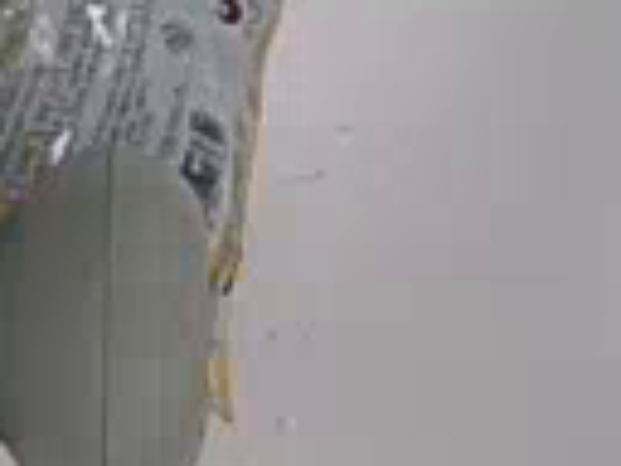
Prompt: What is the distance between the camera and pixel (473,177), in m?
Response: 0.429 m.

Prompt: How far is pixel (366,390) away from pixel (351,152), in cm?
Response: Best guess: 8.7 cm.

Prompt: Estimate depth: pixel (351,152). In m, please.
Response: Looks like 0.391 m.

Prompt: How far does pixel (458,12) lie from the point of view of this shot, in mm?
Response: 439 mm, roughly.

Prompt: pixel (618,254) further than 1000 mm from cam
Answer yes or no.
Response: no

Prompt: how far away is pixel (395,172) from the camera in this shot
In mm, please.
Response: About 404 mm from the camera.

